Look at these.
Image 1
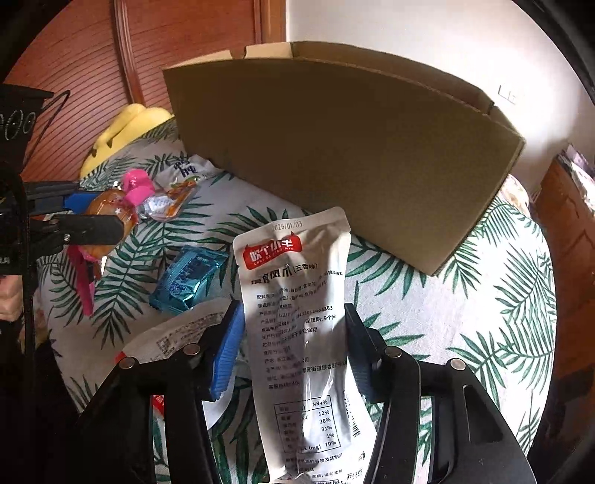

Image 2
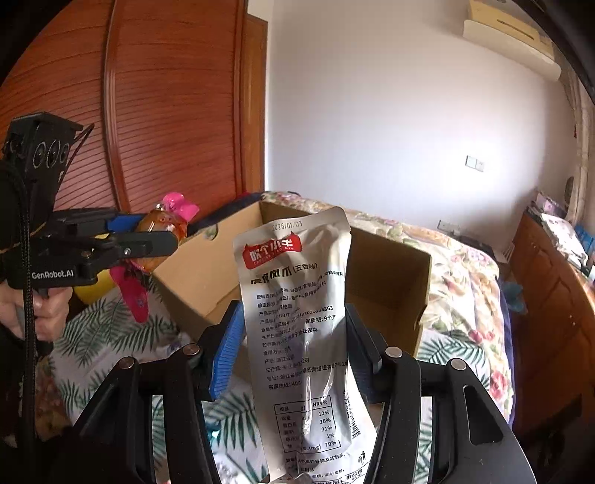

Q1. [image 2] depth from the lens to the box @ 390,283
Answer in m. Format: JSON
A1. {"answer_m": 0.328}

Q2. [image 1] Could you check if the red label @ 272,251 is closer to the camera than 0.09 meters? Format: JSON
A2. {"answer": false}

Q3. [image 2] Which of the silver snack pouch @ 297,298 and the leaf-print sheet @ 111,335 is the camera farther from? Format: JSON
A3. {"answer": "leaf-print sheet"}

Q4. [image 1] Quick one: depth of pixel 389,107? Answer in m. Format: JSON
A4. {"answer_m": 0.087}

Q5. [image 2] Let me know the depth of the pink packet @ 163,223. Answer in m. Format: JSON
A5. {"answer_m": 0.153}

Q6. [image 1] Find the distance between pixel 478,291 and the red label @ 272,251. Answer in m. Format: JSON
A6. {"answer_m": 0.168}

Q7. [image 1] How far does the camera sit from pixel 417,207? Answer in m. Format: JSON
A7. {"answer_m": 0.119}

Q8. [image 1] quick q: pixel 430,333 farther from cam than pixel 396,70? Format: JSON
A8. {"answer": false}

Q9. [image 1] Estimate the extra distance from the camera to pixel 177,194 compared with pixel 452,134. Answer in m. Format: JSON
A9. {"answer_m": 0.113}

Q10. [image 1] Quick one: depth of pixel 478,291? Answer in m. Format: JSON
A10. {"answer_m": 0.140}

